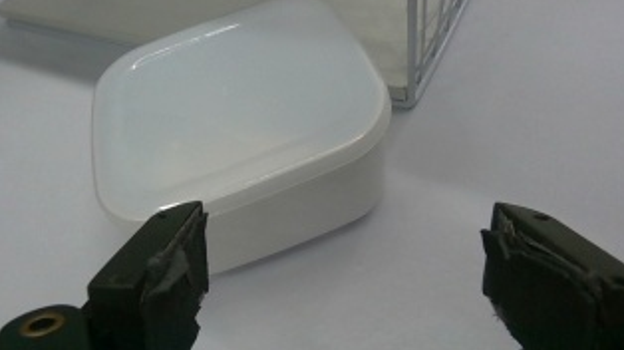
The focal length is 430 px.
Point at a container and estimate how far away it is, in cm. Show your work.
Location: (235, 138)
Opposite edges: (96, 188), (385, 87)
Size in pixels = √((385 - 96)² + (188 - 87)²) = 306 px
True size ≈ 12.3 cm
Depth = focal length × true size / size in pixels = 430 × 12.3 / 306 = 17.3 cm
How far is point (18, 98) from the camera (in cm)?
33.1
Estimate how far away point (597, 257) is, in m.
0.073
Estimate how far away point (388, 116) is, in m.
0.172
